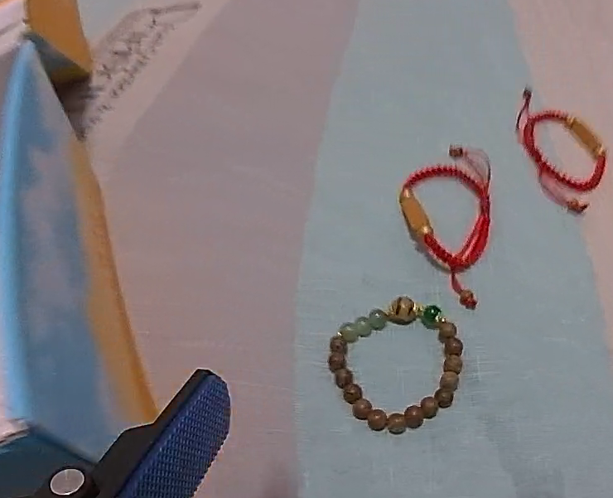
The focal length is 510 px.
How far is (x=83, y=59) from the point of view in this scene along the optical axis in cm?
41.8

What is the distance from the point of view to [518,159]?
0.913 ft

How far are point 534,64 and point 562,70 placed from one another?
0.022 meters

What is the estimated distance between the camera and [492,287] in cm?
23.1

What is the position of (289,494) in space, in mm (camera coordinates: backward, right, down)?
(-197, -12, 102)

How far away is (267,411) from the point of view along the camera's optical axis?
0.723 ft

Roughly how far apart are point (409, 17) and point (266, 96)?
0.526 ft

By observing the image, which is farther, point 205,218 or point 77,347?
point 205,218

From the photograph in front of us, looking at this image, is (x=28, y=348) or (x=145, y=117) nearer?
(x=28, y=348)

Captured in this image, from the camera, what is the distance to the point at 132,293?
0.274 metres

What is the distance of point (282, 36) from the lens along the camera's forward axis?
42.6 centimetres

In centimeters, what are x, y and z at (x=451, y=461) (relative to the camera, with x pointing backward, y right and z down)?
(-19.1, 5.6, 8.8)

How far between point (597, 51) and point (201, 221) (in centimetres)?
33.6

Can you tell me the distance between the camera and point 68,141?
277mm

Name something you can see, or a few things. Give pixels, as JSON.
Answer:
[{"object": "brown bead bracelet", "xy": [397, 369]}]

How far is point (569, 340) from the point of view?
8.16 inches

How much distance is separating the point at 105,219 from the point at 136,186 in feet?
0.099
